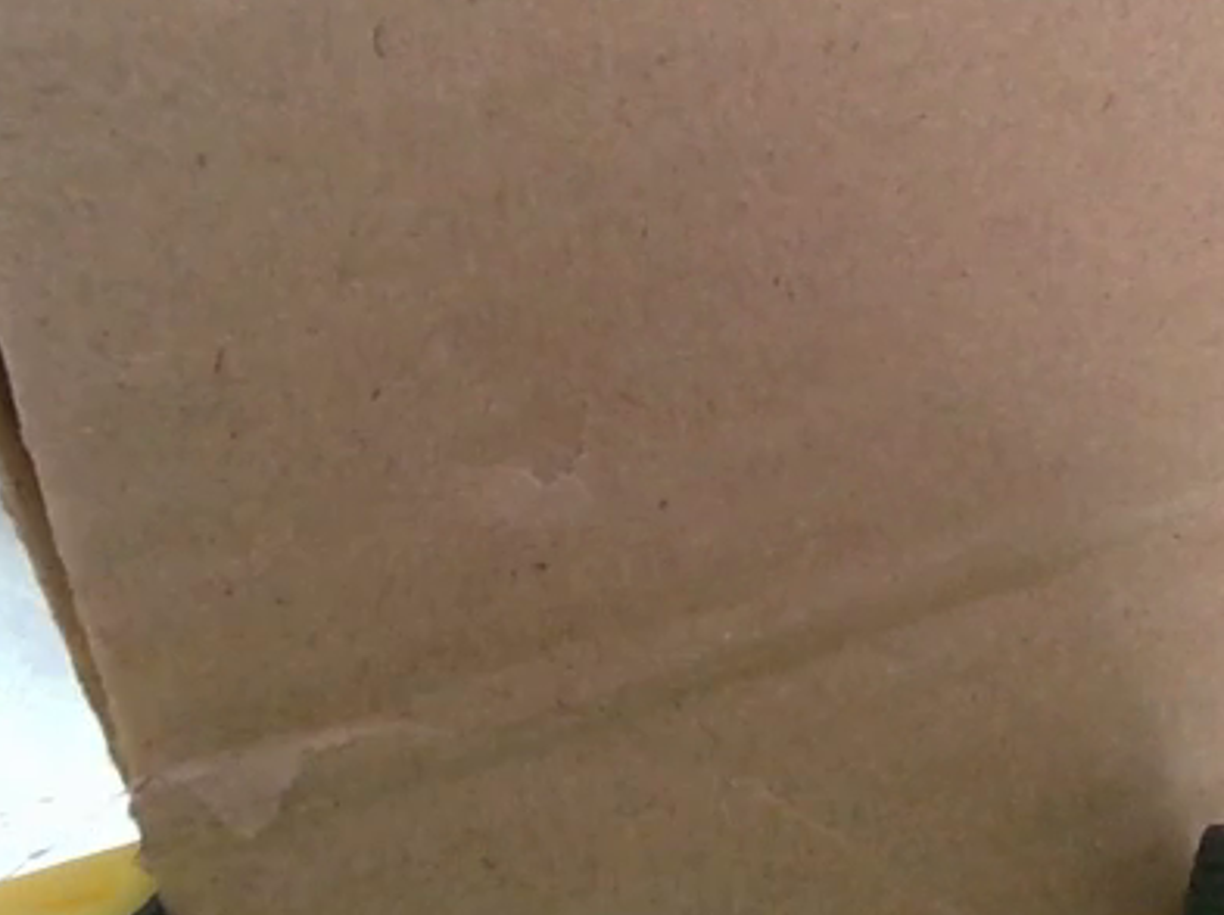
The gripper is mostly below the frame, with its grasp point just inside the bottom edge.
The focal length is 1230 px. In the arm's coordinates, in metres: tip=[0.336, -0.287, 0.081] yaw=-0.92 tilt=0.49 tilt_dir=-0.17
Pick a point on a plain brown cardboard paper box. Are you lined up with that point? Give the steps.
Plain brown cardboard paper box: pixel (789, 319)
Where the gripper would land: (730, 892)
Offset right in the picture ≈ 0.002 m
Offset up in the picture ≈ 0.044 m
Picture right, in the arm's axes = (cos(yaw), sin(yaw)) = (cos(-0.92), sin(-0.92)) = (0.606, -0.796)
Picture up, in the arm's axes = (-sin(yaw), cos(yaw)) = (0.796, 0.606)
Move = offset right * picture right + offset up * picture up = 0.002 * (0.606, -0.796) + 0.044 * (0.796, 0.606) = (0.036, 0.025) m
New position = tip + move = (0.336, -0.287) + (0.036, 0.025) = (0.372, -0.262) m
Distance to move = sqrt(0.036^2 + 0.025^2) = 0.044 m
Lined up (within 0.02 m)? 0.044 >= 0.02, so no
